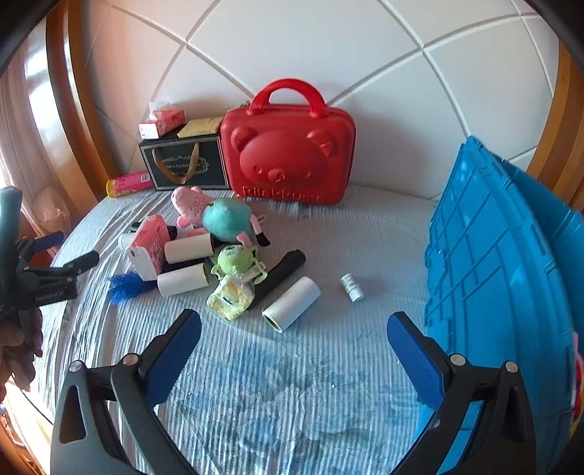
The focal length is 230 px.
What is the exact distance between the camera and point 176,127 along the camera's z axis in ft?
1.75

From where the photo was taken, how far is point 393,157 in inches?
22.38

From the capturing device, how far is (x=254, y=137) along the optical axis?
1.436 ft

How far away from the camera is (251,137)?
439 millimetres

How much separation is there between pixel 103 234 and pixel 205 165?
1.270ft

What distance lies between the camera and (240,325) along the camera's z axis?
373mm

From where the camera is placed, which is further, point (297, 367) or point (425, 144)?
point (425, 144)

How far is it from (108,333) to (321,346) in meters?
0.45

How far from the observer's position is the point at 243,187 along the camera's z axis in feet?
1.80

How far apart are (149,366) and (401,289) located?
0.46 m

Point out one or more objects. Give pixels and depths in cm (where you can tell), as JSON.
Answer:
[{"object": "pink-and-teal pig plush", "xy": [215, 215], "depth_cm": 41.0}, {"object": "green monster toy", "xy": [233, 261], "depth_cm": 37.5}, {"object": "blue feather", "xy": [125, 285], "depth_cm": 38.7}, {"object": "blue crate", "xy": [494, 274]}, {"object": "small white roll", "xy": [352, 288], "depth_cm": 39.8}, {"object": "pink tissue pack", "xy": [147, 245], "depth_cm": 36.4}]

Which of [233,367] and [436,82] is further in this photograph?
[436,82]

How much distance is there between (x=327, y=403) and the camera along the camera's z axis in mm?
283

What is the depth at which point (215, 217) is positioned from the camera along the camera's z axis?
1.347ft

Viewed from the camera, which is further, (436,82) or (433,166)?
(433,166)

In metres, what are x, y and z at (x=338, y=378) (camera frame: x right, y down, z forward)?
(0.077, 0.229, 0.310)

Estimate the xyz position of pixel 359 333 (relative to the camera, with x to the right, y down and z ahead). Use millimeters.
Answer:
(120, 169, 363)

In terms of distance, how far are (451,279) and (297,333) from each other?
26.3 centimetres
